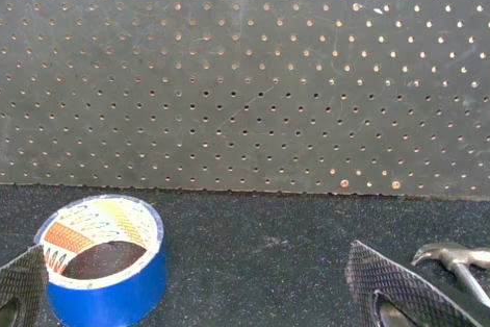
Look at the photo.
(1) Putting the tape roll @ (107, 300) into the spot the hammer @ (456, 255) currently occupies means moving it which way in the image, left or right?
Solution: Right
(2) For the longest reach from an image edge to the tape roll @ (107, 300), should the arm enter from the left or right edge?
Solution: Right
